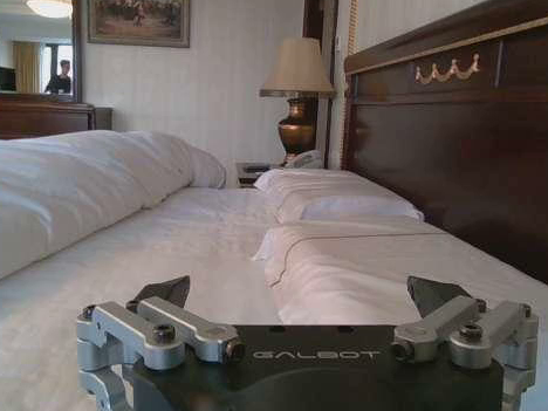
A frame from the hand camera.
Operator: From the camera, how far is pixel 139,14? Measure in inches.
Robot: 140.2 in
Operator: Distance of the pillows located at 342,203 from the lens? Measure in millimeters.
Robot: 1330 mm
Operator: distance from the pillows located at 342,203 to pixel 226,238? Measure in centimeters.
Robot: 34.7 cm
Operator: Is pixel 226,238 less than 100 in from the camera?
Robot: Yes
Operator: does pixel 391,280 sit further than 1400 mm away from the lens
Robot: No
